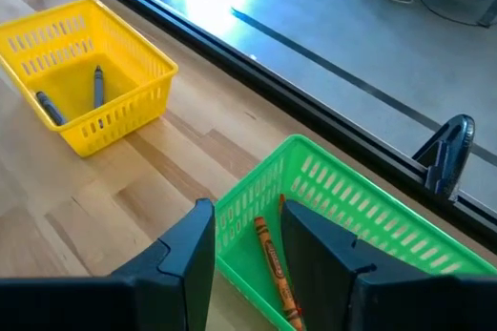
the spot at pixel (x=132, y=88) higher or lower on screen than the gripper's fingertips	higher
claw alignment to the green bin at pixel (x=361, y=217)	right by 8.9 centimeters; down by 6.3 centimeters
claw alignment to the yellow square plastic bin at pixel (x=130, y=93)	left by 8.4 centimeters; up by 1.8 centimeters
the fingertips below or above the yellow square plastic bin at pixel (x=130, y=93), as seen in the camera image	below
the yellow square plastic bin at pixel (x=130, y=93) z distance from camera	24.1 centimeters
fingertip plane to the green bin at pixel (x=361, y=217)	10.0 centimeters
